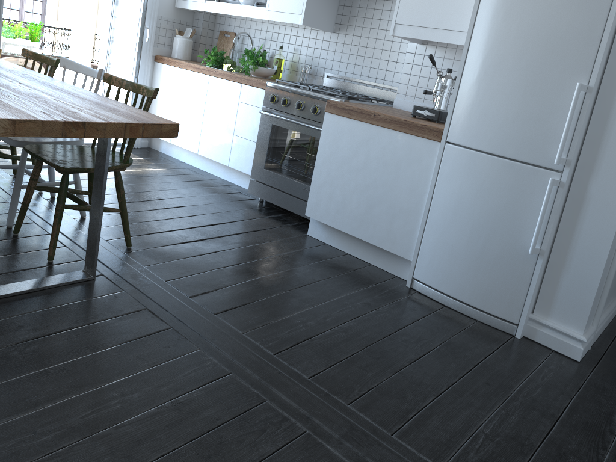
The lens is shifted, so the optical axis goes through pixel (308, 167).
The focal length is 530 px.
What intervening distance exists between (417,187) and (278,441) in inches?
63.4

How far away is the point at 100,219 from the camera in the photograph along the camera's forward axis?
7.34 feet

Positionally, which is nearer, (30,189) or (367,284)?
(30,189)

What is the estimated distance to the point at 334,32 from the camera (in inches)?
165

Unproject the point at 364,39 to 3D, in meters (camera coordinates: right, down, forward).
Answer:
(0.43, -0.97, 4.01)

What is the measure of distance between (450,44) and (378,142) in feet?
3.10

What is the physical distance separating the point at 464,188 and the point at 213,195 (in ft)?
6.32

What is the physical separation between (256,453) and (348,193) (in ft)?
5.93

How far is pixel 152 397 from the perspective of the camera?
162 cm

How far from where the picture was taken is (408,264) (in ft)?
9.71

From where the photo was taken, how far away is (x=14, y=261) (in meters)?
2.31

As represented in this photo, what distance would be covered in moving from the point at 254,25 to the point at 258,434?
3810 mm

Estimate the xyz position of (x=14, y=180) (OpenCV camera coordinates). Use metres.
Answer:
(-1.87, 0.08, 3.36)

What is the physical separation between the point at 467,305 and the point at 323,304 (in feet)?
2.46

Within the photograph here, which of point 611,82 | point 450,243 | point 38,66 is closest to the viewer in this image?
point 611,82

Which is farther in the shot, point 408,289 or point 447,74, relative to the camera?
point 447,74

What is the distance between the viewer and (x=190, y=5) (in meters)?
4.72

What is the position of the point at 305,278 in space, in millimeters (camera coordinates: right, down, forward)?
(-14, 568, 2724)

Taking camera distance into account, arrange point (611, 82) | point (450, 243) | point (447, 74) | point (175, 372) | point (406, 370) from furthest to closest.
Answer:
point (447, 74)
point (450, 243)
point (611, 82)
point (406, 370)
point (175, 372)

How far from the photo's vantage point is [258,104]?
4.03m

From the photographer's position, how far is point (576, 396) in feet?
6.90

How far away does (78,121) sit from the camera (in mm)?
1955

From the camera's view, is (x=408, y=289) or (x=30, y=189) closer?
(x=30, y=189)
